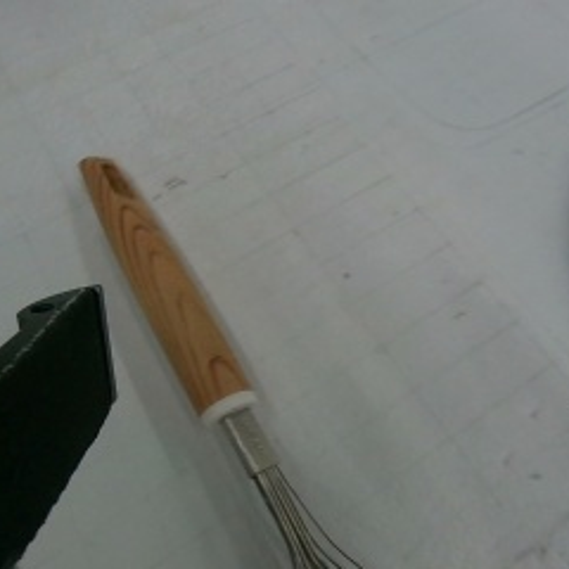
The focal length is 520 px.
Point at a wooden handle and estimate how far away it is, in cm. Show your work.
Position in the image: (188, 333)
Edge pixels: (138, 296), (186, 271)
Size in pixels = √((186 − 138)² + (296 − 271)²) = 54 px
True size ≈ 1.9 cm
Depth = focal length × true size / size in pixels = 520 × 1.9 / 54 = 18.3 cm
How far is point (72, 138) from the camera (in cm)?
22.9
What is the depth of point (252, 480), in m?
0.168
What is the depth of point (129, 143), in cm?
22.7
